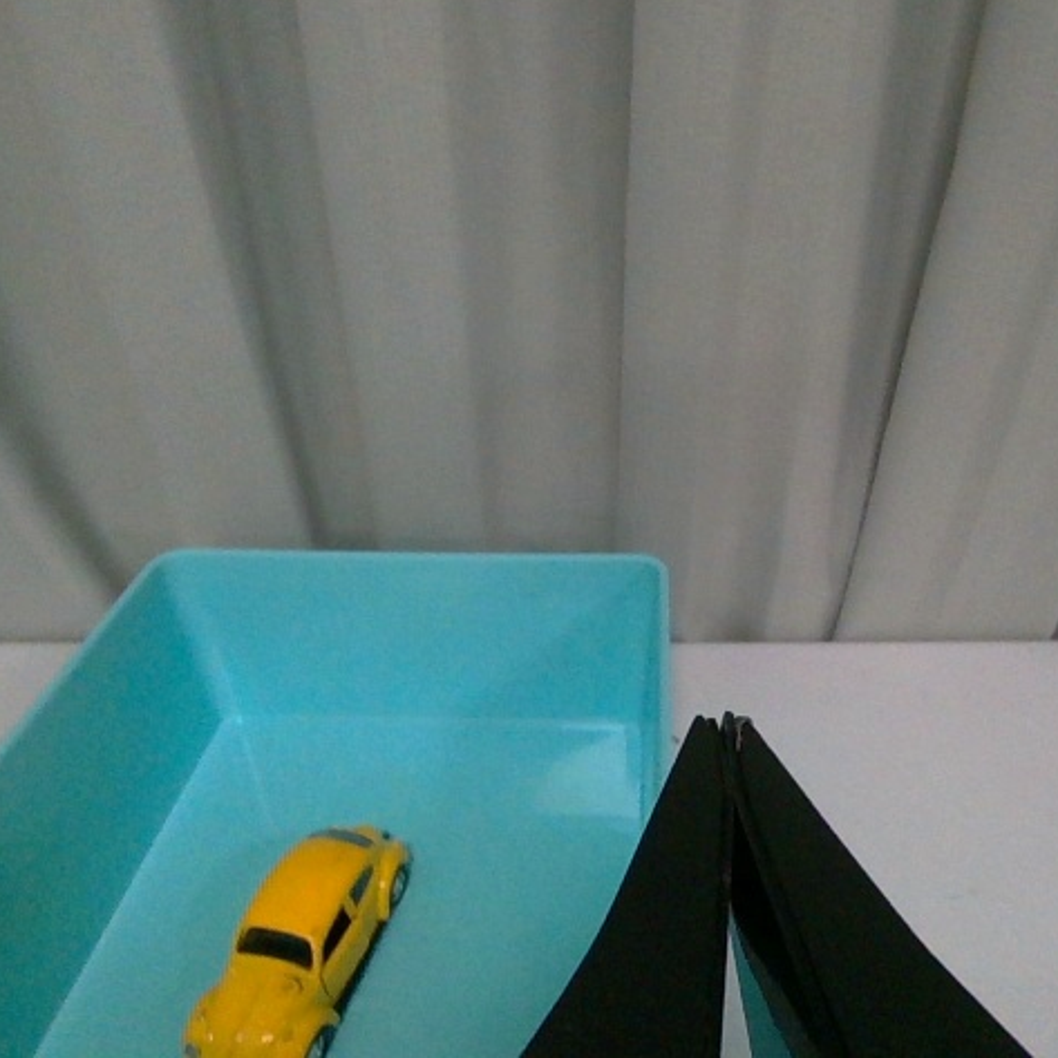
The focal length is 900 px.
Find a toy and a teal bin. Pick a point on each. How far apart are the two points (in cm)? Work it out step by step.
Toy: at (323, 902), depth ≈ 32.3 cm
Teal bin: at (513, 705), depth ≈ 46.0 cm
Offset in the image plane ≈ 7.0 cm
Depth offset = 46.0 − 32.3 = 13.7 cm
Straight-line distance = √(offset in the image plane² + depth offset²) = √(7.0² + 13.7²) = 15.4 cm
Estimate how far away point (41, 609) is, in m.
0.499
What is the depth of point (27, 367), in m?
0.414
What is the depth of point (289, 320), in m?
0.405
